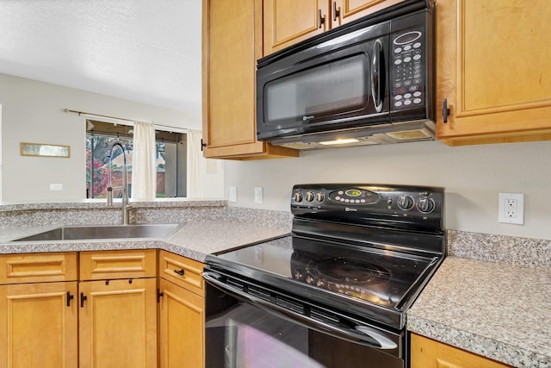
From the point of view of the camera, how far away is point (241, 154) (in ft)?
5.04

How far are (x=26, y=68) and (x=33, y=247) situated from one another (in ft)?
10.4

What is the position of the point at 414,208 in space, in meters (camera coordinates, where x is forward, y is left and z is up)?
(1.15, -0.58, -0.10)

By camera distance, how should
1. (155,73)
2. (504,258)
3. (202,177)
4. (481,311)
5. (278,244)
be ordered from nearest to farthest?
(481,311) < (504,258) < (278,244) < (155,73) < (202,177)

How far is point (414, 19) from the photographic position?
91 cm

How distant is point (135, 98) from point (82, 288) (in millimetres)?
3985

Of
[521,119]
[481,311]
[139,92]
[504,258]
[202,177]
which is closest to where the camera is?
[481,311]

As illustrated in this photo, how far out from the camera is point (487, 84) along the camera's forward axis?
842 millimetres

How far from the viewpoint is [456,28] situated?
886 millimetres

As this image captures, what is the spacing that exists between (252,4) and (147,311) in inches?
67.1

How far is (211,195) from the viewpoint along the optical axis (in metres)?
6.31

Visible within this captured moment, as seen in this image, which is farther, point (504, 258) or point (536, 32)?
point (504, 258)

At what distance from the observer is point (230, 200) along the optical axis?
6.84 feet

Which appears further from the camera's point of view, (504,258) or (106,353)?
(106,353)

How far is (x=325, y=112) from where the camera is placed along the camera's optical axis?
113 cm

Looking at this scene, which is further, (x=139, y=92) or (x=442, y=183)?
(x=139, y=92)

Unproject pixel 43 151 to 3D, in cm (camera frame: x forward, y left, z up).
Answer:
(379, 322, 45)

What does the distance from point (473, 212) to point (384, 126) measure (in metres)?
0.54

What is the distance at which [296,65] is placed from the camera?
120 centimetres

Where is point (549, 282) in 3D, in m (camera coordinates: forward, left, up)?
(0.86, -0.86, -0.31)

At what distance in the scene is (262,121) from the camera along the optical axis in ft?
4.48

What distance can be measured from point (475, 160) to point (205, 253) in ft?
3.94

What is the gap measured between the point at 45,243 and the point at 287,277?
1266mm
